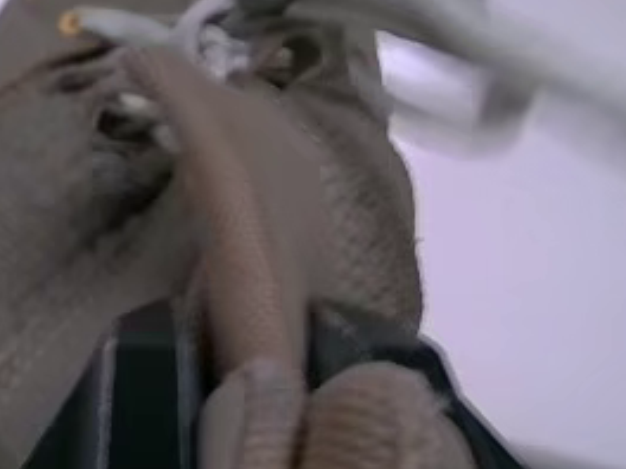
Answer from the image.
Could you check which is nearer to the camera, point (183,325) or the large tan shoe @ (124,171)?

point (183,325)

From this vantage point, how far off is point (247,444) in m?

0.065 meters

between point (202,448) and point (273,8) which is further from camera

point (273,8)

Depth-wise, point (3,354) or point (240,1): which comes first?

point (3,354)

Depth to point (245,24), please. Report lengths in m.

0.132 meters

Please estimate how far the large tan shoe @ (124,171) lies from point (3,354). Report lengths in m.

0.027 meters

